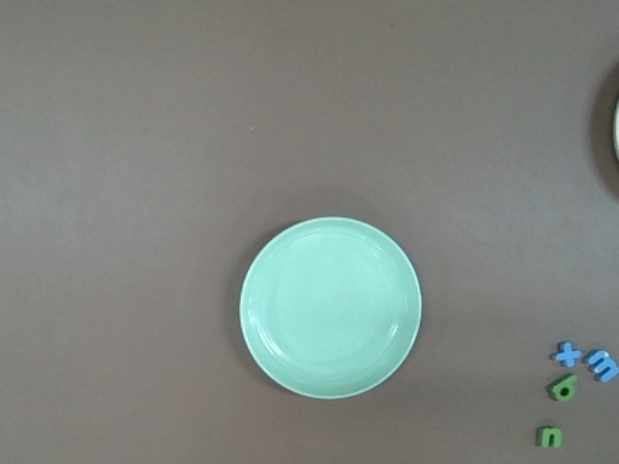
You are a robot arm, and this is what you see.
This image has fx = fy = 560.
the green plate seen at [330, 308] span across: 20.0 cm.
the green plate seen at [330, 308] z-depth: 62.9 cm.
